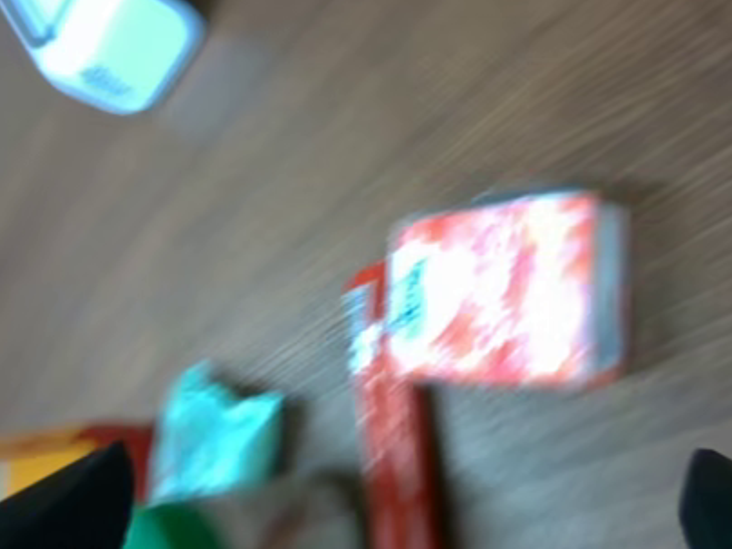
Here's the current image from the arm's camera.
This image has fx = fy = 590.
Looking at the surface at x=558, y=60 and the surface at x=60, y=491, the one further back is the surface at x=558, y=60.
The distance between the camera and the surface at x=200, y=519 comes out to 197 millimeters.
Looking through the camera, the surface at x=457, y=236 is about 191 millimeters away.
